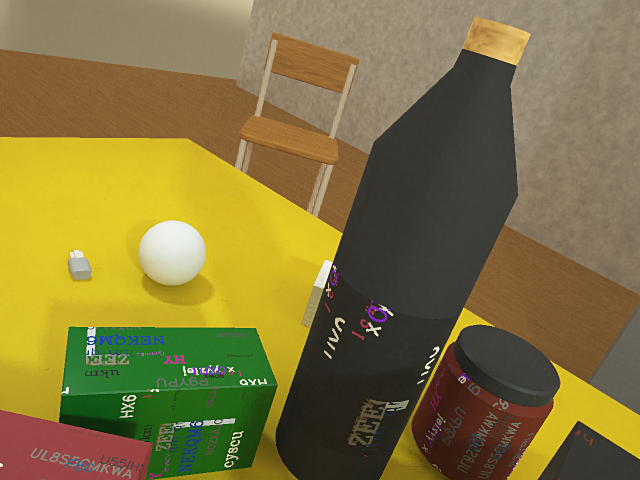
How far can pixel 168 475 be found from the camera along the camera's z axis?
12.41 inches

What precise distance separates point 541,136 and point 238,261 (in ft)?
10.836

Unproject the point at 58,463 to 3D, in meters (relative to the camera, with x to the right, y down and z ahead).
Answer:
(-0.122, 0.104, 0.227)

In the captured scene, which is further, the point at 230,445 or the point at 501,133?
the point at 230,445

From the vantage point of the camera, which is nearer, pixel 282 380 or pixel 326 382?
pixel 326 382

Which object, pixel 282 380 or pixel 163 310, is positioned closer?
pixel 282 380

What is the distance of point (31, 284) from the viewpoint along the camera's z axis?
447 millimetres

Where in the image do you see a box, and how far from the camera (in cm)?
[171,393], 28.2 cm

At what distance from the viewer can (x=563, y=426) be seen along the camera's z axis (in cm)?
48.5

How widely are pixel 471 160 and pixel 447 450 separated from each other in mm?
238

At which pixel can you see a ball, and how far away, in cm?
[172, 253], 47.0 cm

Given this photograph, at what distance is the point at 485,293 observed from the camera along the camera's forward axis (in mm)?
2427

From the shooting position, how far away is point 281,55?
2275 mm

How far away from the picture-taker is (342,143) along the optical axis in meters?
4.495

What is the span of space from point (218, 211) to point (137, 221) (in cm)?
12.7

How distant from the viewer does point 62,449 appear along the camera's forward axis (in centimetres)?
23.4

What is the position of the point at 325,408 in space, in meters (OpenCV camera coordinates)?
(0.004, 0.109, 0.316)

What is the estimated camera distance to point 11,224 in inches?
20.67

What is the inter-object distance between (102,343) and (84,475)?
0.292ft
